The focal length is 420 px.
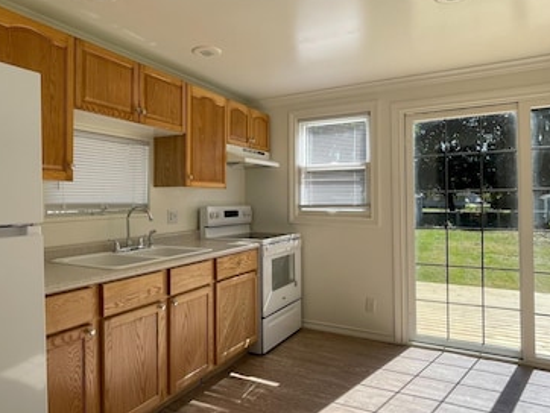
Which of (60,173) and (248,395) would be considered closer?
(60,173)

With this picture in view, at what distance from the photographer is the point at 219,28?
2.44 metres

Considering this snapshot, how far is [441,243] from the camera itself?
12.0ft

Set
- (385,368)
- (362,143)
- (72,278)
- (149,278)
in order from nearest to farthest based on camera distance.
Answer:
1. (72,278)
2. (149,278)
3. (385,368)
4. (362,143)

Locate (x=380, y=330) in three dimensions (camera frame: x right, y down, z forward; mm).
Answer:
(923, 1097, 3814)

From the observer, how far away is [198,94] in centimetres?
315

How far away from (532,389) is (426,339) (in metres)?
0.91

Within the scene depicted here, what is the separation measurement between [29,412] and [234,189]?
305 centimetres

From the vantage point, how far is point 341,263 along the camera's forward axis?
3959mm

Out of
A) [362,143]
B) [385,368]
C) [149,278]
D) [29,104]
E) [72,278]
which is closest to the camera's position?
[29,104]

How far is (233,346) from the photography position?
3097 millimetres

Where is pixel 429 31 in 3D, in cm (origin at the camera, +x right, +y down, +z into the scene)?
(94, -108, 261)

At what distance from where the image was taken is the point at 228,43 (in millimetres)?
2691

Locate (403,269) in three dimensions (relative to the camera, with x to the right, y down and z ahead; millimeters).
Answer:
(1098, 542, 3718)

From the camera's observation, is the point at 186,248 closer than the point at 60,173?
No

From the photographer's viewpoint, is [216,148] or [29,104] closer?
[29,104]

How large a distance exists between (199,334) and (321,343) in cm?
136

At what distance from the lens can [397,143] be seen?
3.72 metres

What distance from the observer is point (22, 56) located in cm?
190

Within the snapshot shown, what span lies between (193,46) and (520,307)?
3.14 m

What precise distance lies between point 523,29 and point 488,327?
89.0 inches

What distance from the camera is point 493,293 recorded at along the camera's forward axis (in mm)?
3497

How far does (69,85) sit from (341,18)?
1.55m
